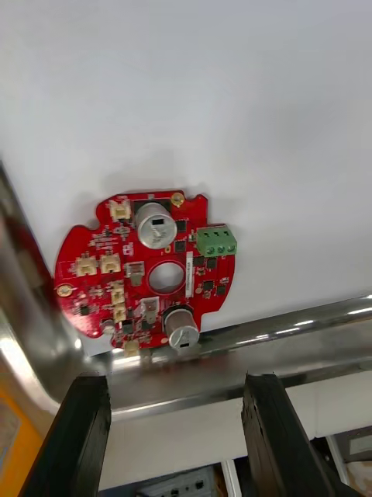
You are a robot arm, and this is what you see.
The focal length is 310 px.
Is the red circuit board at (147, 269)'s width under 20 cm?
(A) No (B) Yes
B

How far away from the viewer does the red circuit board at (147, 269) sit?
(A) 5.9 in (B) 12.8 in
A

